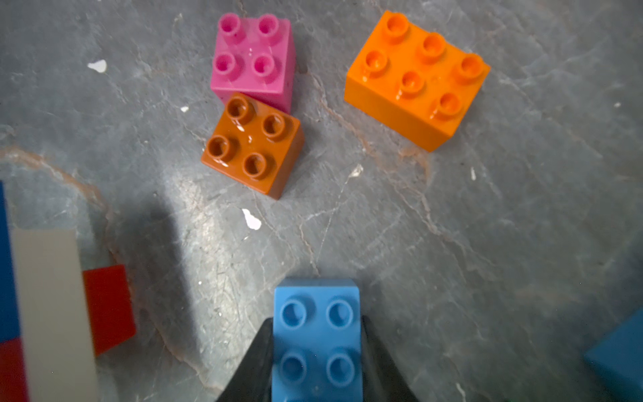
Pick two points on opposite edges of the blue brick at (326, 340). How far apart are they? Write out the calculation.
Actual span ≈ 3.1 cm
Endpoints: (274, 340), (360, 340)
Span in pixels = 360 − 274 = 86 px
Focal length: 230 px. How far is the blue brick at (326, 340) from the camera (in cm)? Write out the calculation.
Depth = focal length × actual span / span in pixels = 230 × 3.1 / 86 = 8.3 cm
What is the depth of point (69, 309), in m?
0.083
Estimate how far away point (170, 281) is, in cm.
10.6
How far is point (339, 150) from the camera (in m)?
0.108
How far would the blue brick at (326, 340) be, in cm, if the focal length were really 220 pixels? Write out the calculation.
Depth = focal length × actual span / span in pixels = 220 × 3.1 / 86 = 7.9 cm
